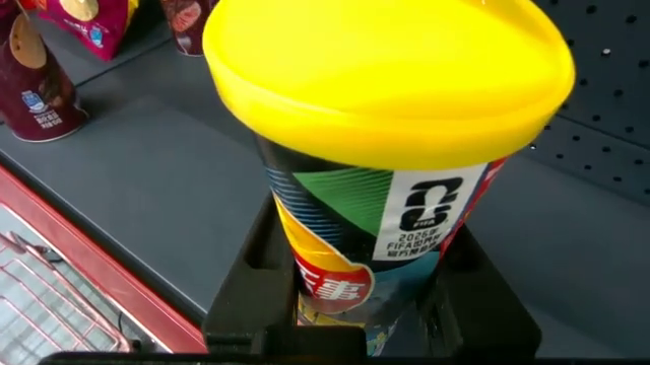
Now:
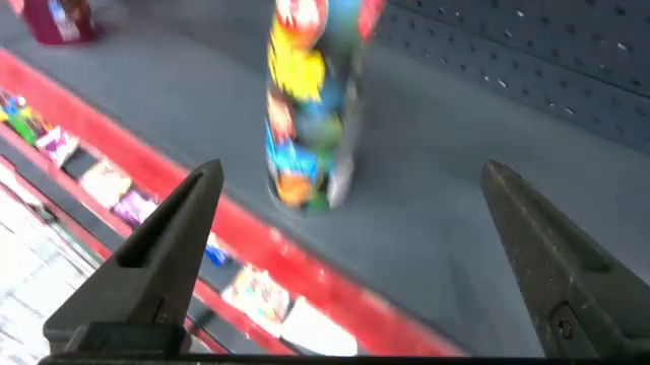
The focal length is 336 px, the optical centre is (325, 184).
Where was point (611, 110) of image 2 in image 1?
out of view
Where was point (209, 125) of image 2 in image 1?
[216, 240]
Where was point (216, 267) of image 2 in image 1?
hidden
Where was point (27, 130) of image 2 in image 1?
hidden
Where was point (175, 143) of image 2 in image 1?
[175, 274]
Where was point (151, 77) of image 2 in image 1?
[147, 172]
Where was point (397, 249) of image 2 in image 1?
out of view
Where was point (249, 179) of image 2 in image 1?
hidden
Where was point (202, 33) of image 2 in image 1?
[205, 105]
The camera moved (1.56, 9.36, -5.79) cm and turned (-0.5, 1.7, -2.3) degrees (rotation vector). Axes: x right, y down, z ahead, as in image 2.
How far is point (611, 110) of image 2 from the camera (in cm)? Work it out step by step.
Same point in image 1: out of view, so can't triangulate
Estimated depth ≈ 34.2 cm
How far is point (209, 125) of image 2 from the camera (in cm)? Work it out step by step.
Same point in image 1: (216, 240)
Lens distortion: small
Corrected for the turn = (216, 240) rotated by (0.5, -1.7, 2.3) degrees = (203, 233)
Parallax in y = 233 - 125 = 108 px
Pixels from centre = 233 - 184 = 49 px
Depth = (focal length · move down - pixels from centre · move ahead) / parallax = (336 · 9.36 - 49 · (-5.79)) / 108 = (3144.96 - (-283.71)) / 108 = 3428.67 / 108 = 31.7 cm
